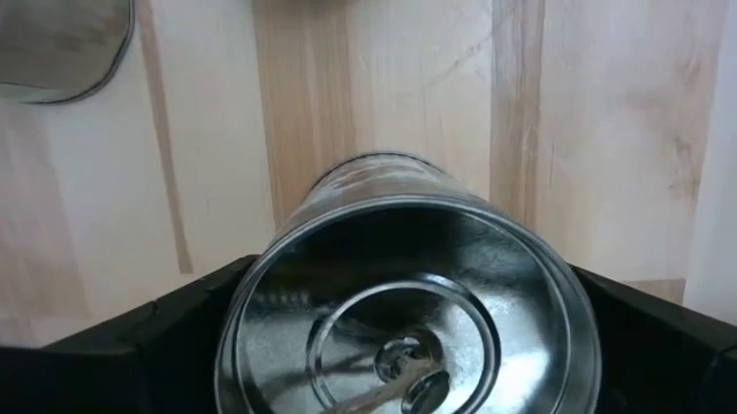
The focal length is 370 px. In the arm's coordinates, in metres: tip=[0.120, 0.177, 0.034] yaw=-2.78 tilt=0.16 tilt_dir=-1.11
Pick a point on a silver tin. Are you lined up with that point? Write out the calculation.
Silver tin: pixel (410, 311)
Where the gripper would land: (403, 271)
Error right in the image ≈ -0.001 m
Error up in the image ≈ 0.004 m
Image right, in the arm's axes = (cos(yaw), sin(yaw)) = (cos(-2.78), sin(-2.78)) = (-0.935, -0.354)
Image up, in the arm's axes = (-sin(yaw), cos(yaw)) = (0.354, -0.935)
Move = error right * image right + error up * image up = -0.001 * (-0.935, -0.354) + 0.004 * (0.354, -0.935) = (0.002, -0.003) m
Target = tip + move = (0.120, 0.177) + (0.002, -0.003) = (0.122, 0.174) m
Distance to move = sqrt(0.002^2 + (-0.003)^2) = 0.004 m
Lined up (within 0.02 m)? 0.004 < 0.02, so yes
